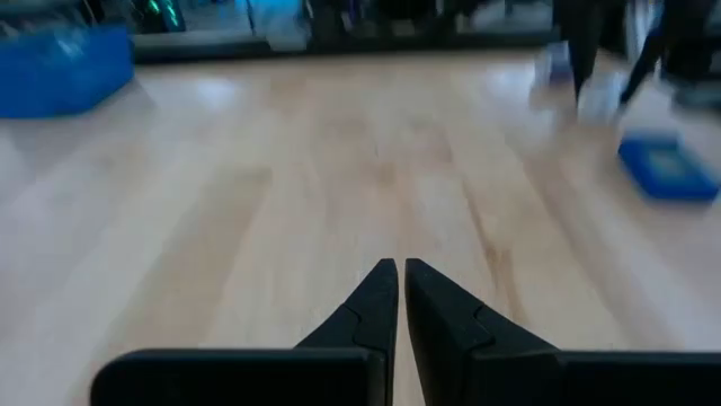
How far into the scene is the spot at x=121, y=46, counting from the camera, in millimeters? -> 446 millimeters.
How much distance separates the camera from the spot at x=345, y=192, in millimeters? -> 251 millimeters.
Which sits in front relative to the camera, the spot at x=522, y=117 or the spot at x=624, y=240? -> The spot at x=624, y=240.
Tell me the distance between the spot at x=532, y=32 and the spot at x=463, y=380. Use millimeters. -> 538 millimeters.
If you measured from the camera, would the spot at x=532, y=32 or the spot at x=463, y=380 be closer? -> The spot at x=463, y=380.
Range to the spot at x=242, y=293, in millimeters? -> 186 millimeters.
